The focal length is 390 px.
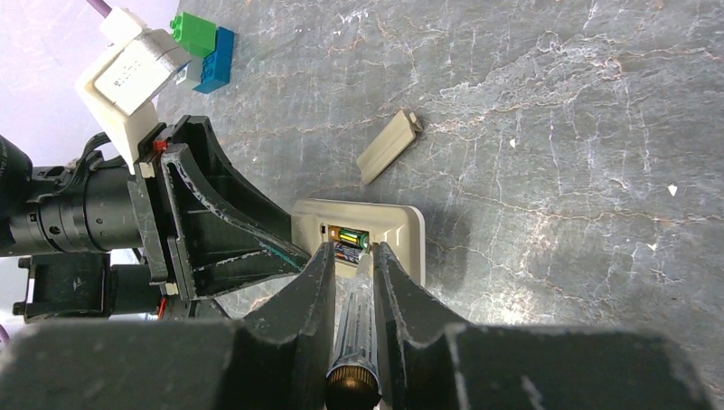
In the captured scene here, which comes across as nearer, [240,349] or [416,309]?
[240,349]

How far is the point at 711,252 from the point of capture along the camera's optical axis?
14.7 centimetres

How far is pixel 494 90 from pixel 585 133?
0.182 feet

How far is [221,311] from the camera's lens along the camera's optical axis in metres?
0.411

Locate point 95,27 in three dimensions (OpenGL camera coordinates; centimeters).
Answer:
(-42.8, 28.4, -61.8)

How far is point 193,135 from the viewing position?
0.878 feet

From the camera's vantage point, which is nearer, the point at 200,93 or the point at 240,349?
the point at 240,349

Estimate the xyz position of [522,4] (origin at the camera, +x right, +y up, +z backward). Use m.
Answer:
(0.087, 0.109, -0.212)

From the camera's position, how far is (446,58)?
0.796ft

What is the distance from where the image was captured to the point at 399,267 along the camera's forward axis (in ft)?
0.379

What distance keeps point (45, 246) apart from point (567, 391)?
29.3 centimetres

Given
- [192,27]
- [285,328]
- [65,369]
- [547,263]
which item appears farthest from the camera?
[192,27]

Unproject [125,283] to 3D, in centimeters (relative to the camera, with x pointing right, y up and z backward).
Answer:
(-28.6, -9.5, -46.6)

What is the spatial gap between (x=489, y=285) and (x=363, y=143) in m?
0.136

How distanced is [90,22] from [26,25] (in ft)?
0.268

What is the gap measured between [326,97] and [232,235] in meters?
0.142

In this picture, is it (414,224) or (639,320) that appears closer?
(639,320)

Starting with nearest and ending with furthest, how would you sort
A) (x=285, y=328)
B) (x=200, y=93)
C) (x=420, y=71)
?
(x=285, y=328) → (x=420, y=71) → (x=200, y=93)

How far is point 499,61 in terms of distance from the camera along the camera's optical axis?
0.713ft

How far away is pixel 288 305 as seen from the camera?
0.087 meters

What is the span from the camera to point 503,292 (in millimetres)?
201

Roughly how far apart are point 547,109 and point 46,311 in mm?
487

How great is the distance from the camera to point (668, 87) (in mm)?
162
